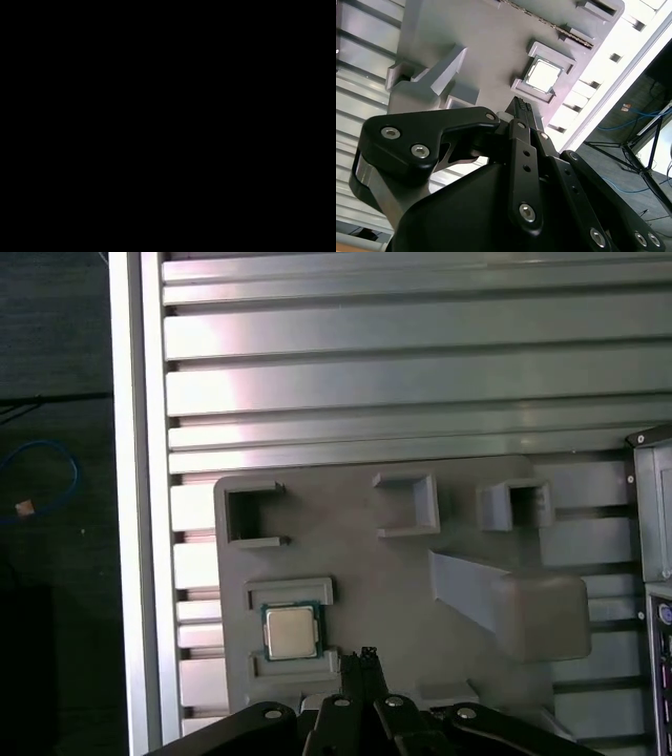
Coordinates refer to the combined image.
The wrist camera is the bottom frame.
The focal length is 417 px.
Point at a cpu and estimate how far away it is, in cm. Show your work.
Position in the image: (291, 631)
Endpoints: (263, 633), (322, 628)
Size in pixels = sqrt((322 - 263)^2 + (633 - 628)^2) = 59 px
Actual size ≈ 3.7 cm
Depth = focal length * actual size / size in pixels = 417 * 3.7 / 59 = 26.2 cm
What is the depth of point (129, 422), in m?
0.287
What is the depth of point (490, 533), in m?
0.281
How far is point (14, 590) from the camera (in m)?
1.040
